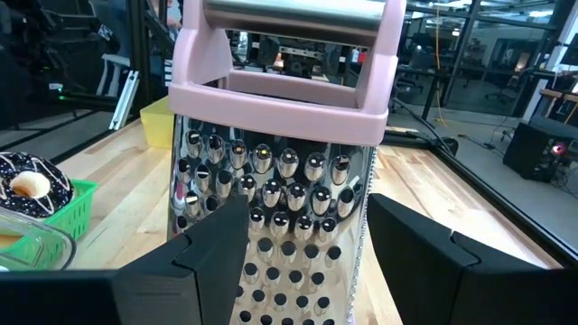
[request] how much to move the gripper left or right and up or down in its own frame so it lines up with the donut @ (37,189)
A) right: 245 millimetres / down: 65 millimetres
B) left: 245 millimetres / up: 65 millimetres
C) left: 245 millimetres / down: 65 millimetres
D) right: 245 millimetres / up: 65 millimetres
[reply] C
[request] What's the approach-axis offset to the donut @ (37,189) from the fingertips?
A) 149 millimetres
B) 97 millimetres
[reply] A
